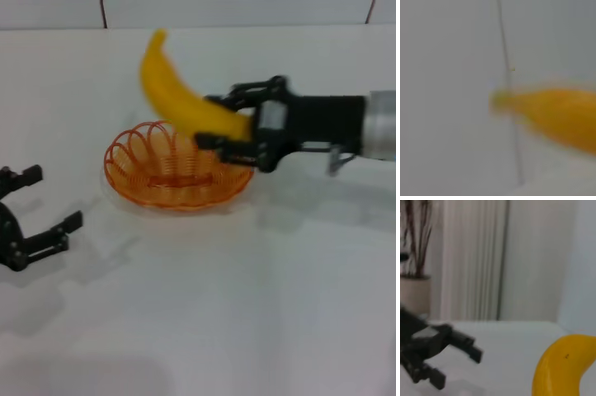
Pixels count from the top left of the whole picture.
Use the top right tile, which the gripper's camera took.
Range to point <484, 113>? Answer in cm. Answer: 68.8 centimeters
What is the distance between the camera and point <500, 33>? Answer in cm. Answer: 70.8 centimeters
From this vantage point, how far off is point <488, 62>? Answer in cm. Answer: 69.1 centimeters
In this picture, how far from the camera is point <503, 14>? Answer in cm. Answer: 71.2 centimeters
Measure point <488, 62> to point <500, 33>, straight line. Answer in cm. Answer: 4.7 centimeters
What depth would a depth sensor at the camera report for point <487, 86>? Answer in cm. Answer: 69.1 centimeters
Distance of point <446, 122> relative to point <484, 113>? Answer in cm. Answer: 6.9 centimeters
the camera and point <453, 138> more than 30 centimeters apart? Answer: Yes
